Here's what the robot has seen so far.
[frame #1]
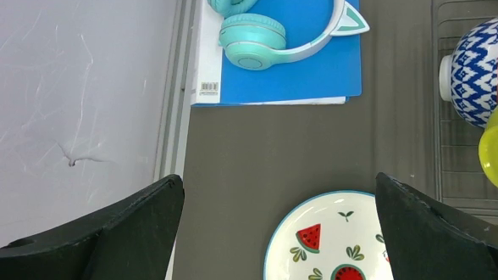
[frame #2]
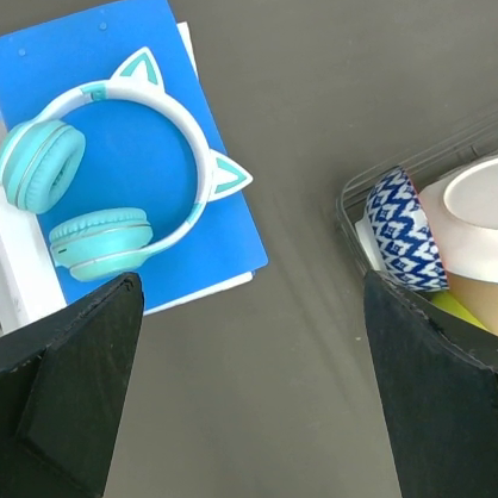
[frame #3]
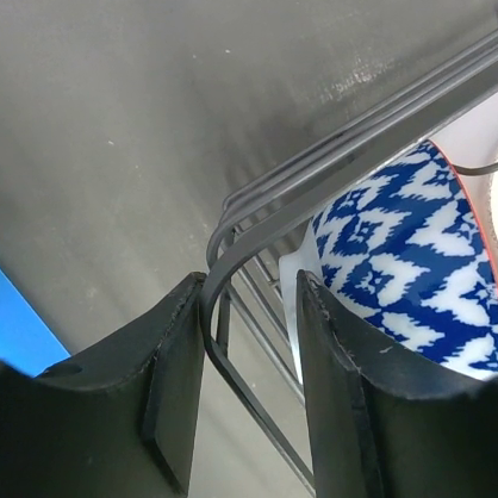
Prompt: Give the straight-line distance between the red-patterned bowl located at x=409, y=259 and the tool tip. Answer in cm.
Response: around 5 cm

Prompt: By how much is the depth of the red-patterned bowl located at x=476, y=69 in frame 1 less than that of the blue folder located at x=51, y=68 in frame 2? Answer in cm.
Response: 18 cm

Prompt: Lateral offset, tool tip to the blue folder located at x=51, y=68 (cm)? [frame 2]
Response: left: 21 cm

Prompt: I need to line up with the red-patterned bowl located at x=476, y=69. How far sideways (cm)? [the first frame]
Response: right: 18 cm

